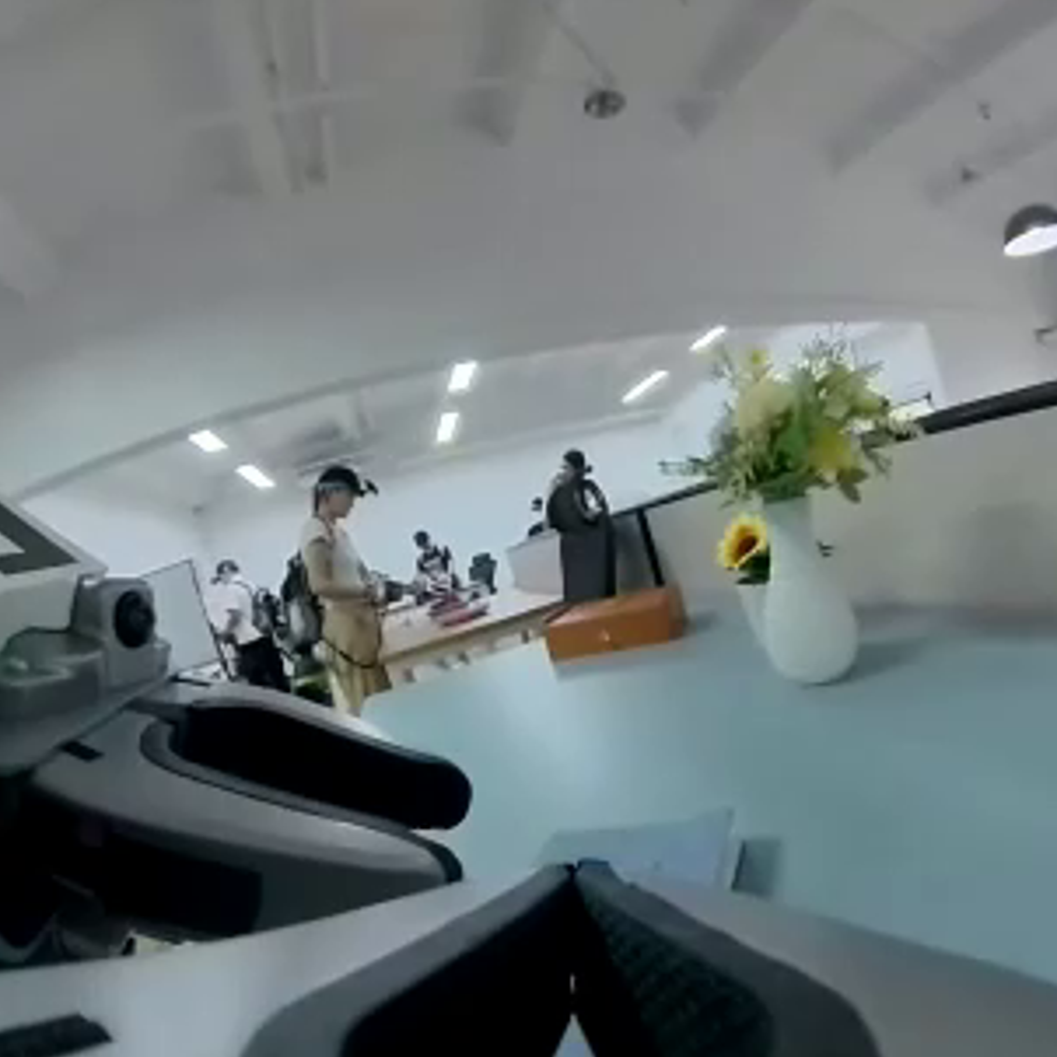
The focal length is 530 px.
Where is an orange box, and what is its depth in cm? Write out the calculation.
Location: (649, 617)
Edges: (549, 637), (682, 611)
Apparent span = √((682 − 549)² + (637 − 611)²) = 136 px
True span ≈ 24.7 cm
Distance from the camera = focal length × true span ÷ apparent span = 530 × 24.7 ÷ 136 = 96.3 cm
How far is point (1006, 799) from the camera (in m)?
0.271
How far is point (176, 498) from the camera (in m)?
4.396
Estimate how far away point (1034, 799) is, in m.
0.258
